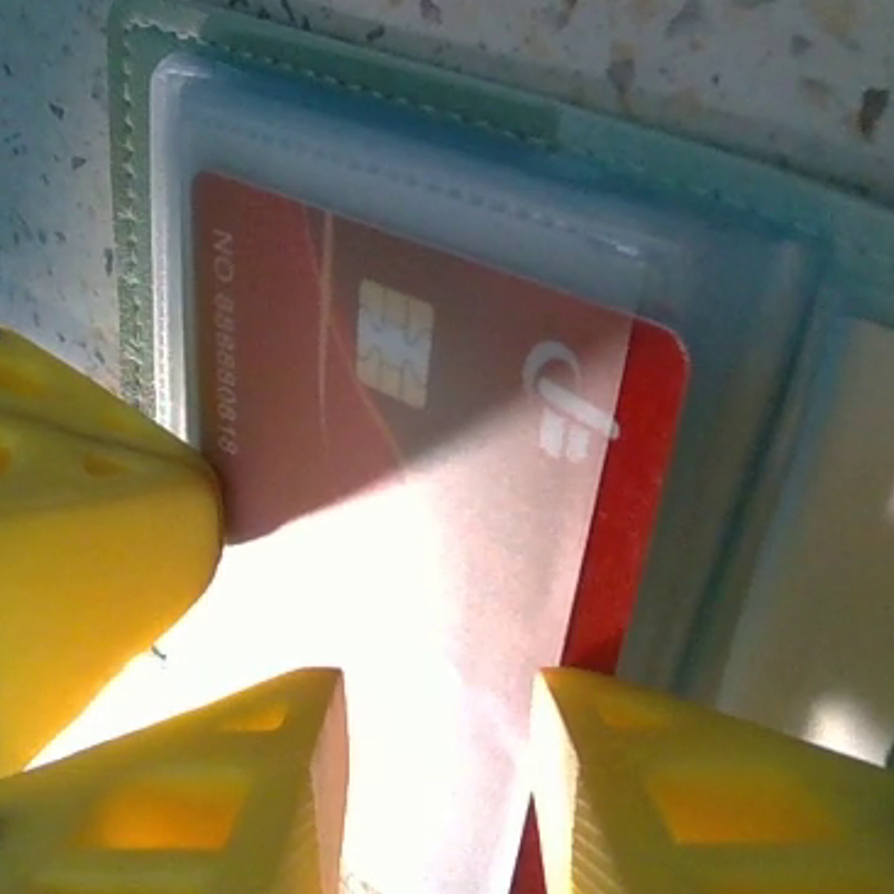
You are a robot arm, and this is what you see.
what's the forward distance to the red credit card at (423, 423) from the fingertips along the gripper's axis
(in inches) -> 0.4
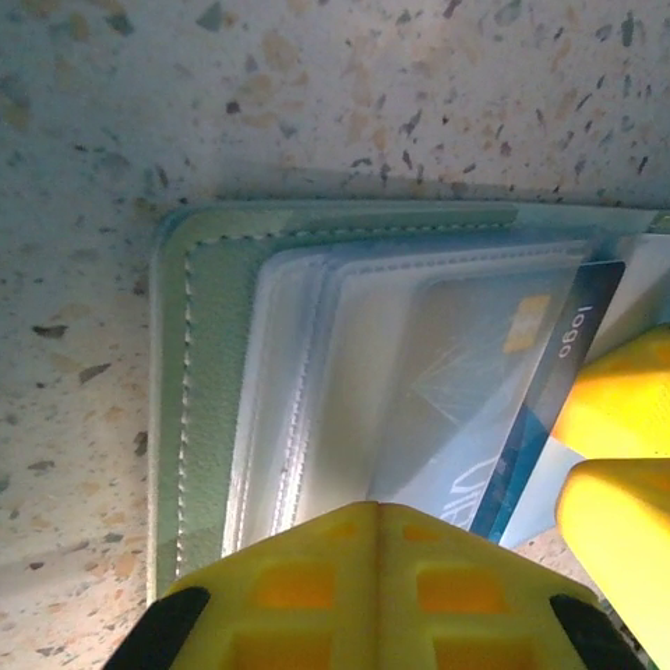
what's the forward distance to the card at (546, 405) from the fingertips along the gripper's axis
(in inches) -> 1.4
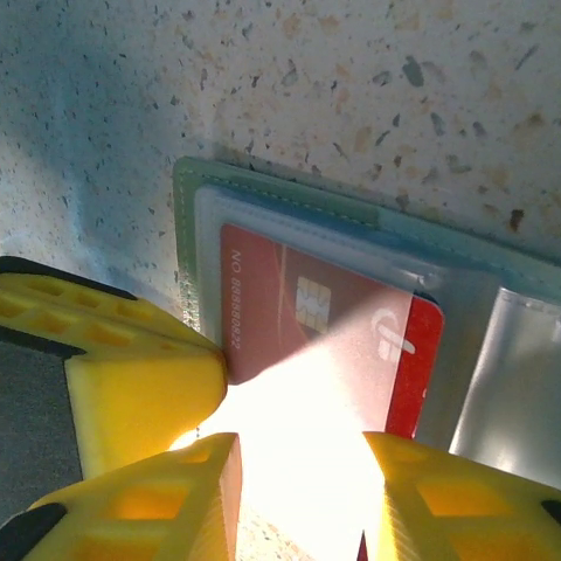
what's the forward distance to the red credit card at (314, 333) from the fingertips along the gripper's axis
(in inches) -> 0.5
